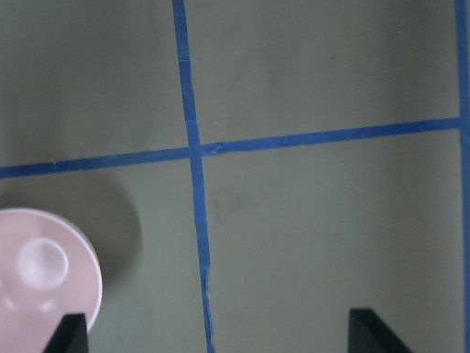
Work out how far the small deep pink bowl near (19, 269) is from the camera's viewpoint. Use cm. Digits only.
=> 36.6
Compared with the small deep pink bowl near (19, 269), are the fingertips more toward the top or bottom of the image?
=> bottom
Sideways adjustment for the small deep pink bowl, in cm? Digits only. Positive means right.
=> -15.3
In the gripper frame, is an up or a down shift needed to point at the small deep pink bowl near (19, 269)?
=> down
